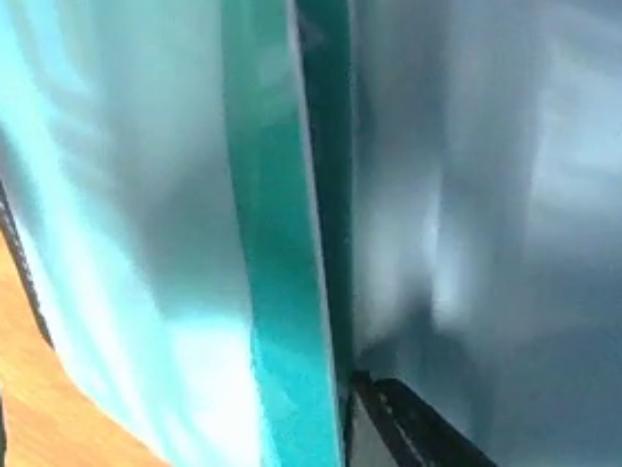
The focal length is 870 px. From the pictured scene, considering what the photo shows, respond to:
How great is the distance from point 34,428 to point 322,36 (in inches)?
6.56

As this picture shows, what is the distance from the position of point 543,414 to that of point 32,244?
73 millimetres

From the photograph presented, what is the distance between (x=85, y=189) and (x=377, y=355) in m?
0.04

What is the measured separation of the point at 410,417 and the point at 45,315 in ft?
0.25

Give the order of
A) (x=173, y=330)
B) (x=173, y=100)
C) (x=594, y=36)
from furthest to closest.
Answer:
(x=173, y=330) → (x=173, y=100) → (x=594, y=36)

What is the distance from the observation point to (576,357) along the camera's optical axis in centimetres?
8.1

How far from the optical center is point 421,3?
0.221 ft

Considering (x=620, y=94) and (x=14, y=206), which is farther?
(x=14, y=206)

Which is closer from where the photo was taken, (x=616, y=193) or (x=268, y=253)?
(x=616, y=193)

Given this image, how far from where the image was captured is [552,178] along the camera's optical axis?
2.78 inches

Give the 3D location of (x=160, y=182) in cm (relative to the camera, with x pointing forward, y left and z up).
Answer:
(9.4, 1.6, 0.5)

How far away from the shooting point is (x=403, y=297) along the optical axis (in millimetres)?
87

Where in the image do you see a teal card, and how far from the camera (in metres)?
(131, 167), 0.095 metres

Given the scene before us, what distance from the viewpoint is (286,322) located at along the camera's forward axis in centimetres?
9.5

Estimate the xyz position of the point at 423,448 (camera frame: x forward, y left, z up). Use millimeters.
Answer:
(81, -9, -18)

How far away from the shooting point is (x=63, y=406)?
0.19 meters

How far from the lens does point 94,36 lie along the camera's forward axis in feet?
0.28

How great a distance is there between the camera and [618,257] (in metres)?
0.07
